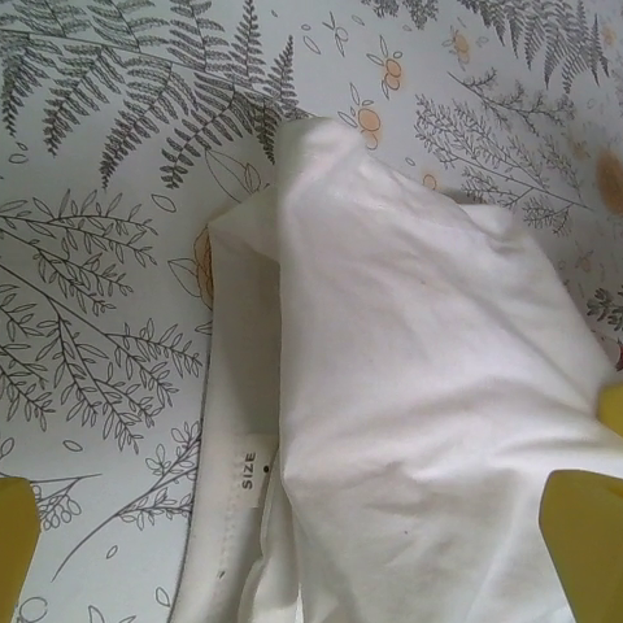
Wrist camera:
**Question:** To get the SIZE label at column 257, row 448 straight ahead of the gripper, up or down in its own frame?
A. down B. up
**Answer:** A

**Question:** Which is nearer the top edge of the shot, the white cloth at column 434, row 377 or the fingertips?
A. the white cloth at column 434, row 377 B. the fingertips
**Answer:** A

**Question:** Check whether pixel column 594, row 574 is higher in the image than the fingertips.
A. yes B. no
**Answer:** B

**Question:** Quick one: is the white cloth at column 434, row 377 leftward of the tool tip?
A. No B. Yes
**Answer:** A

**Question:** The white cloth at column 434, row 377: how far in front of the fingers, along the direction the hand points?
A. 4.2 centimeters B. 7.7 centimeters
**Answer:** B

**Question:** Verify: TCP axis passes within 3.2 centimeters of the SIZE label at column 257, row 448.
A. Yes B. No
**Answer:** B

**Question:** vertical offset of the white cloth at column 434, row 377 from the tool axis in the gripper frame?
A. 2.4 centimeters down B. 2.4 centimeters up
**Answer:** A

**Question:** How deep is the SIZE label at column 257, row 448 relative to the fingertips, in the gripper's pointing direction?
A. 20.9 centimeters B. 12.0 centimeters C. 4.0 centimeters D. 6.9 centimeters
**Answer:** D

